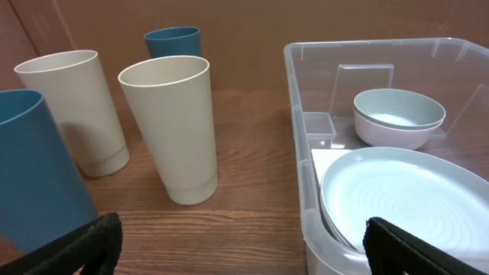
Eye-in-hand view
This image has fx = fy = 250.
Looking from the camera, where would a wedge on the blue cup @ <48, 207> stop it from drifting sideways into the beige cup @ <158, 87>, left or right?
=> right
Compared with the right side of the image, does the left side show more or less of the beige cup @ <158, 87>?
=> more
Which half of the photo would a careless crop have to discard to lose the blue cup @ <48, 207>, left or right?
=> left
